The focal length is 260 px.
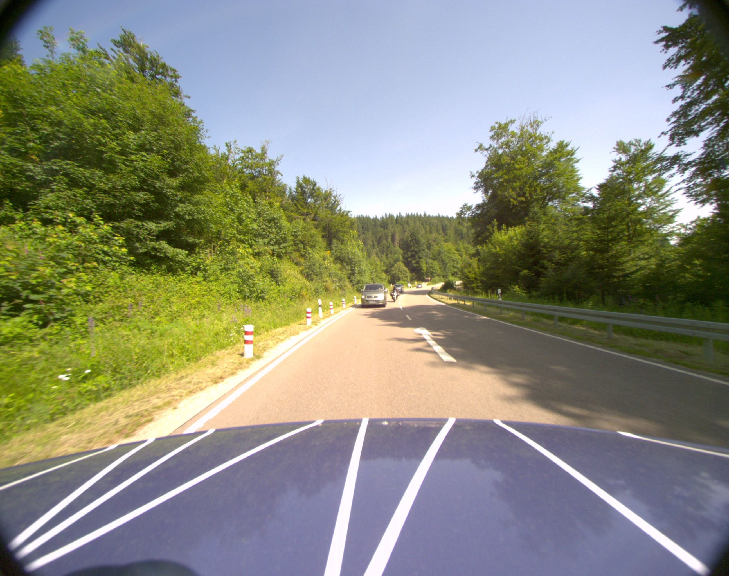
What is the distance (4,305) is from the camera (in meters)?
4.92

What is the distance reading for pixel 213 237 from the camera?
15755 millimetres

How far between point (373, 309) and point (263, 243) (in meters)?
12.7

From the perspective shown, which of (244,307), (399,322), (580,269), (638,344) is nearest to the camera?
(638,344)

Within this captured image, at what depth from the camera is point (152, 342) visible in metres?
6.31

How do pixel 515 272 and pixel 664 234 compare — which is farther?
pixel 664 234

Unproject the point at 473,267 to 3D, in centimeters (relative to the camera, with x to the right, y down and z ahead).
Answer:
(1433, -313, 3424)

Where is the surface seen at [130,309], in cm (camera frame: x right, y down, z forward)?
(-627, 49, 683)

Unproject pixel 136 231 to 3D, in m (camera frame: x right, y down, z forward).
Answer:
(-9.47, -2.44, 10.57)

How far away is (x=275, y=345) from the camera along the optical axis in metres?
7.50

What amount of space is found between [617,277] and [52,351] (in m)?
24.2

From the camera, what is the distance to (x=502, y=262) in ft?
90.1

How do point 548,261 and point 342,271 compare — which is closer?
point 548,261

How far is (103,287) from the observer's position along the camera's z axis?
25.3ft

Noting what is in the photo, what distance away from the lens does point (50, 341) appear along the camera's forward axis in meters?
4.87

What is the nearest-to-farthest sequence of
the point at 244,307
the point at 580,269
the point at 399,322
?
the point at 244,307
the point at 399,322
the point at 580,269

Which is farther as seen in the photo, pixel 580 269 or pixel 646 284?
pixel 580 269

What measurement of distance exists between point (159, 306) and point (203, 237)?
10.5 metres

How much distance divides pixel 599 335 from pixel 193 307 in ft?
50.3

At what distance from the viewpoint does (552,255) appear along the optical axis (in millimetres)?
19459

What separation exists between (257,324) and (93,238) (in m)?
6.04

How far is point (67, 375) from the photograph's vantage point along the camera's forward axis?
4.45 metres

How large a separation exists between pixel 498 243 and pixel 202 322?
87.2 ft
